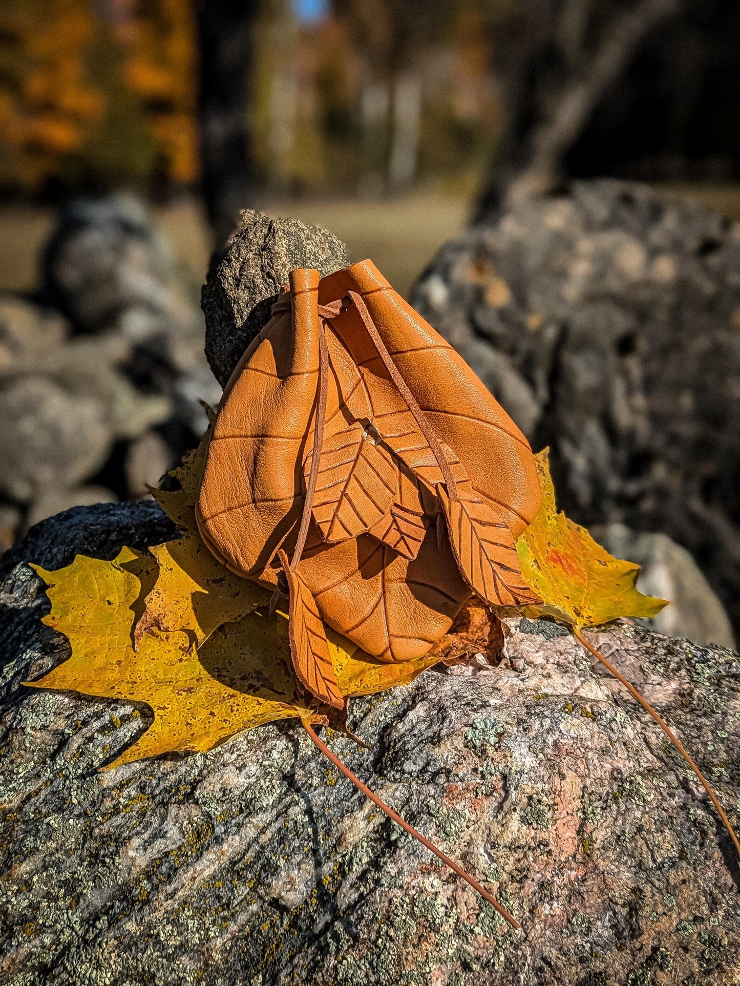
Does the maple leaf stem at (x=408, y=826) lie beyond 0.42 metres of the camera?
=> No
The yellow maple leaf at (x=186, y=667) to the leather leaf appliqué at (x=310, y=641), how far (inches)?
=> About 1.7 inches, straight-line.
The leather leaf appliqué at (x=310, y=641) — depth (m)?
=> It's about 0.338 metres away.
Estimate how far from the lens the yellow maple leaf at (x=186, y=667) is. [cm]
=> Maybe 35.0 centimetres.
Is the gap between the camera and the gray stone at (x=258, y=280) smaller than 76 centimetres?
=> Yes
